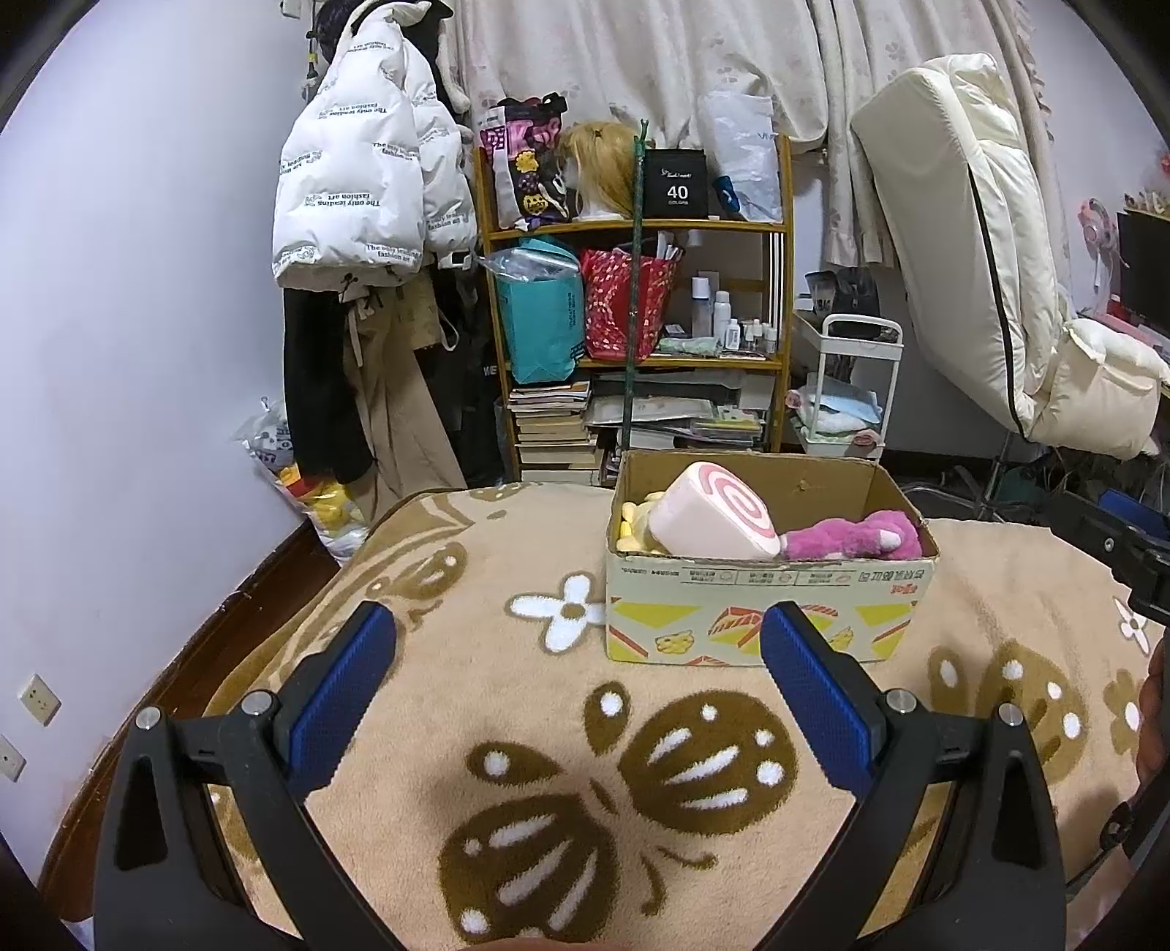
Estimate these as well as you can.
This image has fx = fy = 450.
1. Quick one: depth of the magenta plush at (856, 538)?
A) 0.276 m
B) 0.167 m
A
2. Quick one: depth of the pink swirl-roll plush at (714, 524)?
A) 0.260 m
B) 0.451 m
A
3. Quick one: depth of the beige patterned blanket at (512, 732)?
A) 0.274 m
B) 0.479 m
A
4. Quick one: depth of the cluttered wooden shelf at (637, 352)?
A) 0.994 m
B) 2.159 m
A
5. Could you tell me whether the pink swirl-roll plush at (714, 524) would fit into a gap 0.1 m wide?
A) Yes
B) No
A
